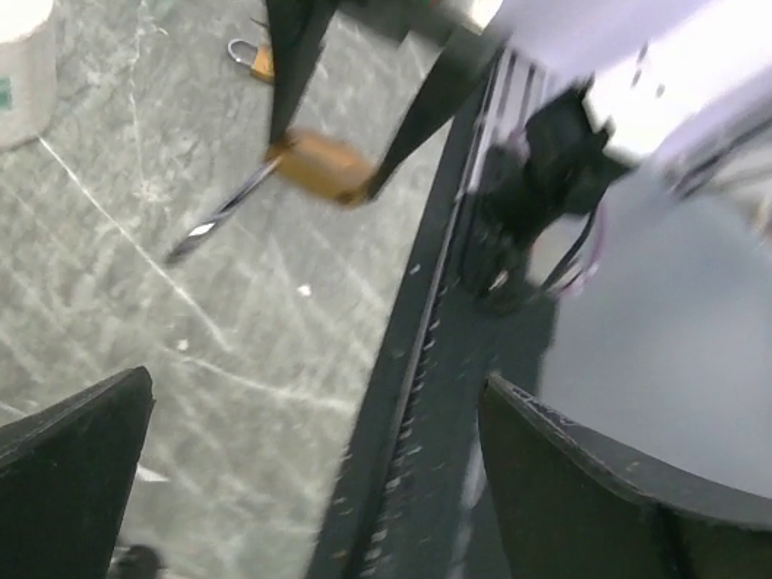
Query: Would the brass padlock @ (319, 163) make it through a 3.3 centimeters-wide passage?
Result: no
